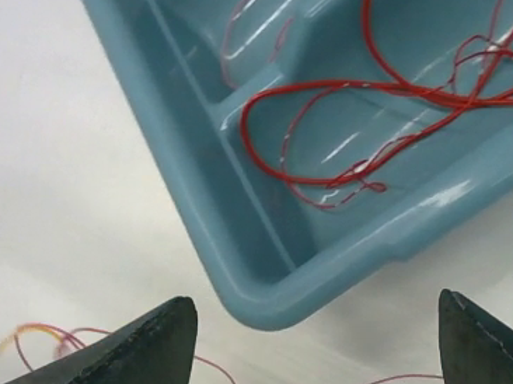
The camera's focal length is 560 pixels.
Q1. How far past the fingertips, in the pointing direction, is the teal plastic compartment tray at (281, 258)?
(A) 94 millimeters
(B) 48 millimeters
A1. A

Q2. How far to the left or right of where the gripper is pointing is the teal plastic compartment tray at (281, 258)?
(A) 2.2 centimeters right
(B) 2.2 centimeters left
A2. B

